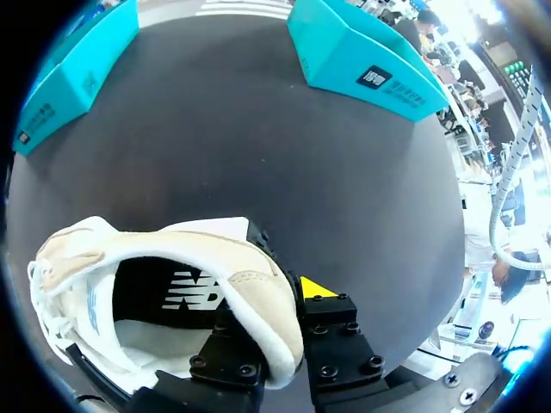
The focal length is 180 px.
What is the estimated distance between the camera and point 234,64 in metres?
0.222

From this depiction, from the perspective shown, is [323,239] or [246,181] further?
[323,239]

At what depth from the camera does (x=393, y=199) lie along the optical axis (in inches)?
11.53

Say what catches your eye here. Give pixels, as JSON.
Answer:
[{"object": "dark insole", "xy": [172, 297]}, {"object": "shoebox", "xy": [77, 69]}]

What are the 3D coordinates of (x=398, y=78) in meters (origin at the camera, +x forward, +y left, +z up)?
(0.220, -0.205, 0.246)

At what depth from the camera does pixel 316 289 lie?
10.3 cm

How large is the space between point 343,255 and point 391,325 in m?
0.209

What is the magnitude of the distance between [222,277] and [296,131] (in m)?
0.228

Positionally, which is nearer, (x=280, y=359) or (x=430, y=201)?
(x=280, y=359)

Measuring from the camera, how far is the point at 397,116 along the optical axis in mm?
347

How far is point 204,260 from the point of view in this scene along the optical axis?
0.228ft

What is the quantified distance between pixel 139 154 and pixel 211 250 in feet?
0.666

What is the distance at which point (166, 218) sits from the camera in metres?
0.173

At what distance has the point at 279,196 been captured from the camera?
0.221 meters

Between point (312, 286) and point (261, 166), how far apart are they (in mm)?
160

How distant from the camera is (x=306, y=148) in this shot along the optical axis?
24.2 centimetres

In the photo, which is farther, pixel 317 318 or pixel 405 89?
pixel 405 89

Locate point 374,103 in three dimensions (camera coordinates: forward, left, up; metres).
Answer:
(0.313, -0.189, 0.237)
